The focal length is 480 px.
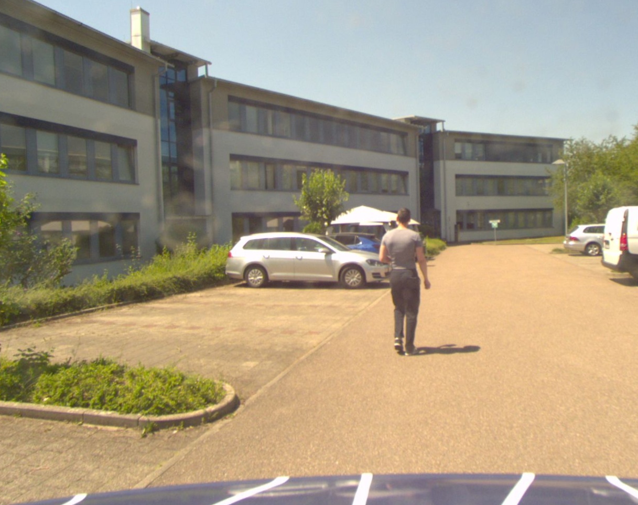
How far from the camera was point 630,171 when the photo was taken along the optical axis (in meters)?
28.9

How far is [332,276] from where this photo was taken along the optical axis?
487 inches

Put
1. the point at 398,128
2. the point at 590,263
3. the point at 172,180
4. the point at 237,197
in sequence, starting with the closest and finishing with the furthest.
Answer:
the point at 590,263 < the point at 172,180 < the point at 237,197 < the point at 398,128

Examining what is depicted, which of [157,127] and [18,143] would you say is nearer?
[18,143]

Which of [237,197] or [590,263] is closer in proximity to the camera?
[590,263]

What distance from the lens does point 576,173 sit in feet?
113

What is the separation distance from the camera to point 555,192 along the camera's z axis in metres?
37.7

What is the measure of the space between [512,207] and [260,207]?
27378 mm

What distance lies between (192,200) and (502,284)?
1811cm

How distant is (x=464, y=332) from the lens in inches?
291

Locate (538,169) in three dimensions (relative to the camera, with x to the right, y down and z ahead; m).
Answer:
(22.05, -8.18, 45.15)

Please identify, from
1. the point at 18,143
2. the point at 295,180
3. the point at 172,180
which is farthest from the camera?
the point at 295,180

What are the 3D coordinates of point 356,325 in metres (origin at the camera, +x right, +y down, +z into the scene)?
(0.72, 1.27, 8.43)

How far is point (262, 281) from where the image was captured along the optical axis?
42.6 ft

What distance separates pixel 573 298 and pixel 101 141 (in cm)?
1818

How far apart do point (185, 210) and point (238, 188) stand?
3.03 meters

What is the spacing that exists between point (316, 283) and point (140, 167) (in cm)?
1306

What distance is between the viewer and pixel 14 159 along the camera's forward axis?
1701cm

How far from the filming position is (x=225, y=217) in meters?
26.4

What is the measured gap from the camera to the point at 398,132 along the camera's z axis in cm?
3731

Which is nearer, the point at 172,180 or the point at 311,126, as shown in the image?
the point at 172,180

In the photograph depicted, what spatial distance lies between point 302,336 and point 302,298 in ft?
13.5

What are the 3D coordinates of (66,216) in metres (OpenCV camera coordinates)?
(-9.14, -1.37, 18.68)
